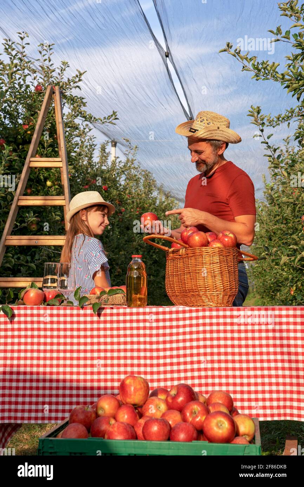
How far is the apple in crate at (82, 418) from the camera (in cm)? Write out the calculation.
Edges: (71, 411), (94, 420)
Actual size ≈ 9.2 cm
Size in pixels = √((94 − 71)² + (420 − 411)²) = 25 px
Focal length ≈ 500 px
Distance from the camera = focal length × actual size / size in pixels = 500 × 9.2 / 25 = 184.0 cm
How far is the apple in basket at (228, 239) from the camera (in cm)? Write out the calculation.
Edges: (217, 238), (236, 238)
Actual size ≈ 9.7 cm
Size in pixels = 236 − 217 = 19 px
Distance from the camera = focal length × actual size / size in pixels = 500 × 9.7 / 19 = 255.3 cm
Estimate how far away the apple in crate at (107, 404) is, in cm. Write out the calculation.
Edges: (95, 406), (120, 406)
Actual size ≈ 9.2 cm
Size in pixels = 120 − 95 = 25 px
Distance from the camera = focal length × actual size / size in pixels = 500 × 9.2 / 25 = 184.0 cm
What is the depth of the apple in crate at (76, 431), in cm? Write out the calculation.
Edges: (60, 434), (88, 434)
Actual size ≈ 9.7 cm
Size in pixels = 88 − 60 = 28 px
Distance from the camera = focal length × actual size / size in pixels = 500 × 9.7 / 28 = 173.2 cm
